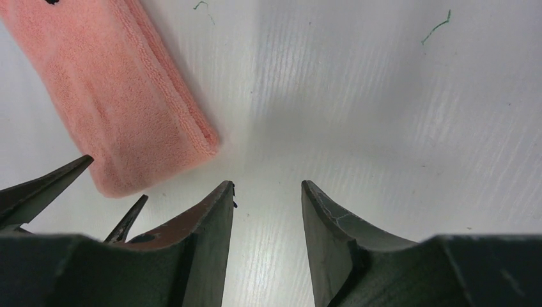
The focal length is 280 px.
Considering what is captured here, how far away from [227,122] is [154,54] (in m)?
0.067

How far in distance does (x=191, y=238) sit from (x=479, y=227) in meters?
0.164

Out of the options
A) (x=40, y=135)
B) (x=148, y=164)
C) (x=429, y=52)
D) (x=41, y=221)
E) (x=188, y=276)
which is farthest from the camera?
(x=41, y=221)

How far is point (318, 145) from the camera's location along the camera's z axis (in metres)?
0.176

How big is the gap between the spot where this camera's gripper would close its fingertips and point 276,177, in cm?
4.8

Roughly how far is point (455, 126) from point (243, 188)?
0.141m

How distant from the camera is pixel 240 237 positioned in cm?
23.1

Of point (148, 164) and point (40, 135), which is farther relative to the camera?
point (40, 135)

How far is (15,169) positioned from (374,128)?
417mm

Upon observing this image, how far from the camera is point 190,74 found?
194 mm

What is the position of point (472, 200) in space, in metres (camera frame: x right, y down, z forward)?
(0.113, 0.026, 0.153)

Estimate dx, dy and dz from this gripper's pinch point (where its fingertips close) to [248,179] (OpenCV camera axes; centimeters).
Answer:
(-1.4, 0.2, 5.7)

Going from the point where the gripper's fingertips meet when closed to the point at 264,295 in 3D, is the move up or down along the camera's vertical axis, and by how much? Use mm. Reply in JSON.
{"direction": "down", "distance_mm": 108}

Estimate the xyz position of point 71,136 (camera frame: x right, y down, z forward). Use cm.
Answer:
(-18.1, -1.7, 25.1)

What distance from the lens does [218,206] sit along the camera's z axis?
10.4cm

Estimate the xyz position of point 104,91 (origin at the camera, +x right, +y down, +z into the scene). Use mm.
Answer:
(-128, -49, 213)

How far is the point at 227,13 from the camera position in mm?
168

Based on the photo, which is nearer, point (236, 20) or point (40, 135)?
point (236, 20)

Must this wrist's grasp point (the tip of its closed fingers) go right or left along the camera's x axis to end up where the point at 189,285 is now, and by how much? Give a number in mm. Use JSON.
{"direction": "left", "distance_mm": 18}

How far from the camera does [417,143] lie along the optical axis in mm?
153

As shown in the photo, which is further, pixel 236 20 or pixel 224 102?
pixel 224 102

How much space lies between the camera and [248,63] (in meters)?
0.174

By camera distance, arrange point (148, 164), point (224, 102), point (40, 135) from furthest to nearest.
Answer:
point (40, 135) > point (148, 164) > point (224, 102)

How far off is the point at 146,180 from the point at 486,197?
0.764 ft

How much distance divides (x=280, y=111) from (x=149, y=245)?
0.128m

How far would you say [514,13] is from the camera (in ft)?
0.395

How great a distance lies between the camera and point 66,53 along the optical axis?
213 mm
